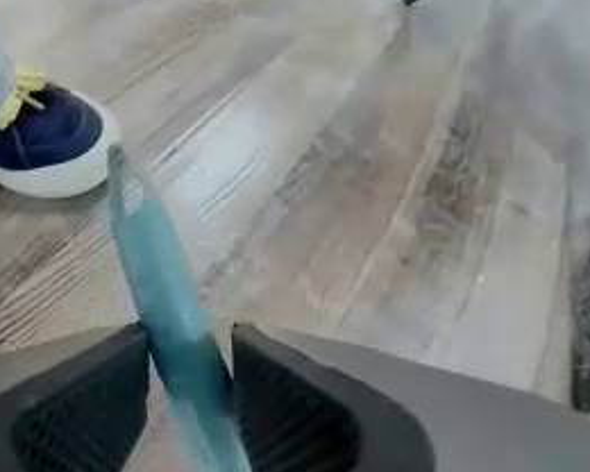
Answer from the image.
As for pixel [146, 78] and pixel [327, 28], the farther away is pixel [327, 28].
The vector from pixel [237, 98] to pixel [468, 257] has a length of 0.275 m.
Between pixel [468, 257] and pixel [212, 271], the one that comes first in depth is pixel [212, 271].
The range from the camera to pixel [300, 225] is 0.297 m.
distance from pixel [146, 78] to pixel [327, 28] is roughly 0.256 m
